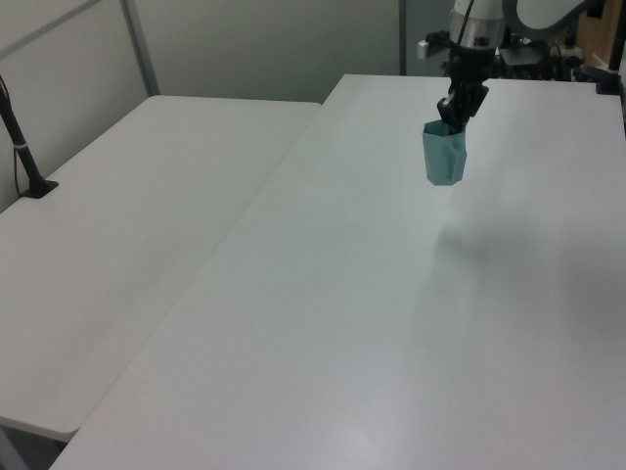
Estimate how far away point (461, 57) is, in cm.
100.8
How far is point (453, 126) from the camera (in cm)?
109.9
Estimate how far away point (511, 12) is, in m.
0.857
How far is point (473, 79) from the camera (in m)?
1.013
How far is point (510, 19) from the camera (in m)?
0.867
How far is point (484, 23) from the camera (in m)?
0.949
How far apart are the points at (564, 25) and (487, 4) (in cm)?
13.7
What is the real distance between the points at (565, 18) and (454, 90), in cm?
23.4
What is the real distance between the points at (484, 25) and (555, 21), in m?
0.136
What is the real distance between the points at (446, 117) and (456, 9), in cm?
18.7
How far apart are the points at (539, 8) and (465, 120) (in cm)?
29.5
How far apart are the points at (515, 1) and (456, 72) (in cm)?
18.8
